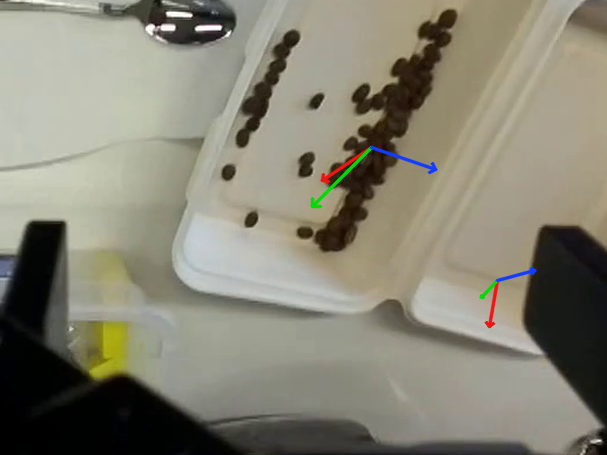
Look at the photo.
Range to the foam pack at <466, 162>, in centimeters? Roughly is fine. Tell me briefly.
I'd say 53 centimetres.
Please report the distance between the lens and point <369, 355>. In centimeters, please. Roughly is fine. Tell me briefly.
Looks like 63 centimetres.
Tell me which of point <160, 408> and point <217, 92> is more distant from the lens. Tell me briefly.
Point <217, 92> is further away.
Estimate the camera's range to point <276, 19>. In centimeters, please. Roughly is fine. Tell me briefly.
Roughly 45 centimetres from the viewpoint.
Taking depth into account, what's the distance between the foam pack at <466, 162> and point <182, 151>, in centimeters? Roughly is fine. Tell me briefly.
It's about 17 centimetres.
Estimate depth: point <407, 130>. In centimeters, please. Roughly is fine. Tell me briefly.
Estimated at 55 centimetres.
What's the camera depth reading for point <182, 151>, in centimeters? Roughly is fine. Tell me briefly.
Depth: 52 centimetres.
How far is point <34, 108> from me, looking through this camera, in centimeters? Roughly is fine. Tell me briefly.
Close to 48 centimetres.
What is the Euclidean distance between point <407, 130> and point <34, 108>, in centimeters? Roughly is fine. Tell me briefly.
Just about 23 centimetres.
